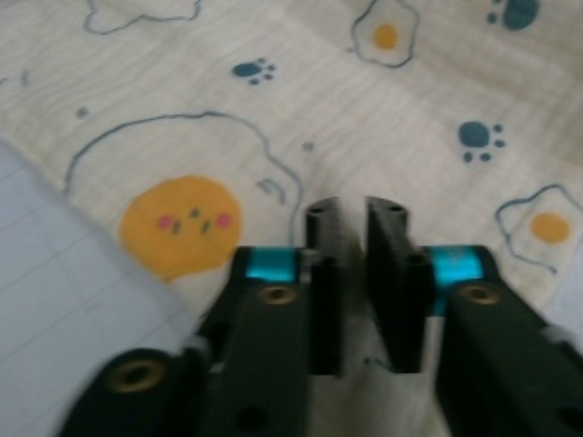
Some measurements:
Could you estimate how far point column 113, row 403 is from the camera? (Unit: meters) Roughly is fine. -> 0.05 metres
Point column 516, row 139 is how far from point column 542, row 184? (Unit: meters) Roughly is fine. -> 0.02 metres
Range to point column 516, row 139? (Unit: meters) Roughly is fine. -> 0.13 metres
